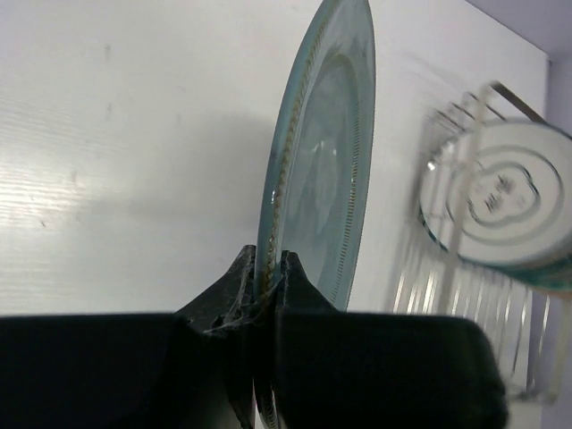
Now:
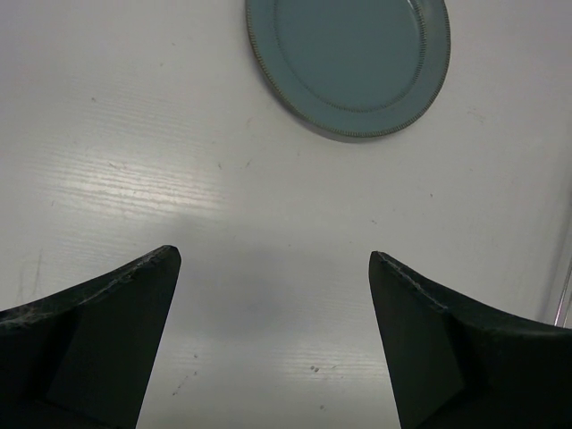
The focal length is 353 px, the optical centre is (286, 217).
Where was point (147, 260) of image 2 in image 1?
on the gripper
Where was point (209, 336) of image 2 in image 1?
hidden
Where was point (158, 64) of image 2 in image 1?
out of view
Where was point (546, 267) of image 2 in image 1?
[386, 278]
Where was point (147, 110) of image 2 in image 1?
out of view
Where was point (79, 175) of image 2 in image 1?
out of view
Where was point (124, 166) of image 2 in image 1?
out of view
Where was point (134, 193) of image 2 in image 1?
out of view
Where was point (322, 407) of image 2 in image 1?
out of view
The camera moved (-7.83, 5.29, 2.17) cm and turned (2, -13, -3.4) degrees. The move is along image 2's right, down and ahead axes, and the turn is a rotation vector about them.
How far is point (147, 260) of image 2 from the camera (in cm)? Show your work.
Match in image 1: it moves with the camera, so can't triangulate
Depth by eye ≈ 12.4 cm
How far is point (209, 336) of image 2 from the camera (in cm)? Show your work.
Match in image 1: hidden, so can't triangulate
Depth by eye ≈ 31.6 cm
